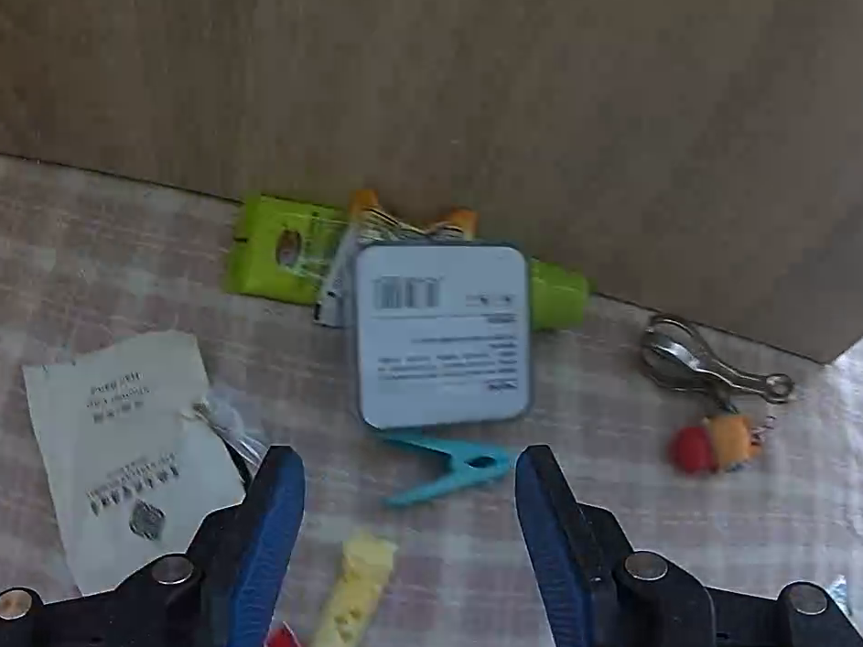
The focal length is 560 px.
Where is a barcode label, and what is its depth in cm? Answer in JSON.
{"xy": [393, 292], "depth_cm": 19.3}
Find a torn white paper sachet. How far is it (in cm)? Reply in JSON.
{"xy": [139, 469], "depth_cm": 16.6}
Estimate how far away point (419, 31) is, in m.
0.169
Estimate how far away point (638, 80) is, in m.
0.174
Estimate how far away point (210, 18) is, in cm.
16.6
